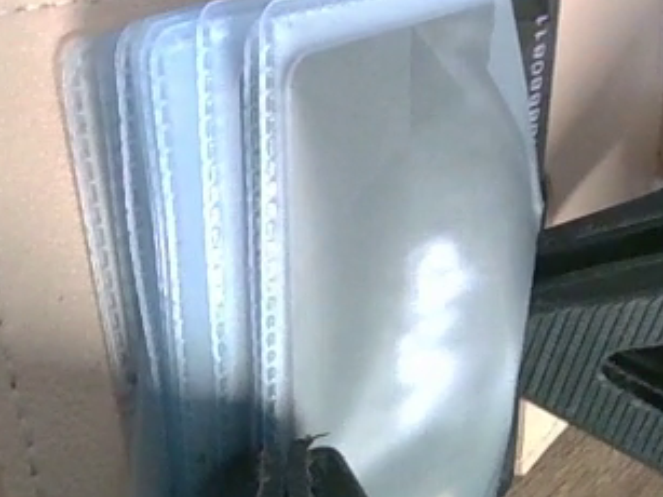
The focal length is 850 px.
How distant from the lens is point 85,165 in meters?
0.072

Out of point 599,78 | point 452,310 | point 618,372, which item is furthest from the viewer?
point 599,78

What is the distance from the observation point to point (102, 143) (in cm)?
7.3

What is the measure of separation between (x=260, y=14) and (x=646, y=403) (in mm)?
87

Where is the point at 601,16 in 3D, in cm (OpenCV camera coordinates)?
(5.1, -4.4, 15.9)

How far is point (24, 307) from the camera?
0.071 meters

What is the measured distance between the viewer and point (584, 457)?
211 millimetres

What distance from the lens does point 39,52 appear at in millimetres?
67

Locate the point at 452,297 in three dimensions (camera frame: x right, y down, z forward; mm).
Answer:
(15, 6, 110)

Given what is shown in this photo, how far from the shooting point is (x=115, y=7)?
7.2 centimetres

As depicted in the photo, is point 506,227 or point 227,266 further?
point 506,227

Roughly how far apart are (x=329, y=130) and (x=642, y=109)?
0.372 feet

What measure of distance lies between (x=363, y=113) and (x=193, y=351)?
3.0 centimetres

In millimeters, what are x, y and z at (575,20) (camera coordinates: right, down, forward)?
(43, -41, 151)

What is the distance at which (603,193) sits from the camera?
171 mm

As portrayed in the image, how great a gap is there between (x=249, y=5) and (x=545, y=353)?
0.073 metres

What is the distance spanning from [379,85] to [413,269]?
2.4cm

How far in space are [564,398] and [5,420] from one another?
8.5 cm

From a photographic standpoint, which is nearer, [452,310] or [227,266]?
[227,266]

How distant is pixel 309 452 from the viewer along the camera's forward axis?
0.091 metres

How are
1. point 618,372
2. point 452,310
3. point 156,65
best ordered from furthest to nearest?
point 618,372, point 452,310, point 156,65

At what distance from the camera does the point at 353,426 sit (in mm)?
103

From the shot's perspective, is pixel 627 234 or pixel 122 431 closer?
pixel 122 431
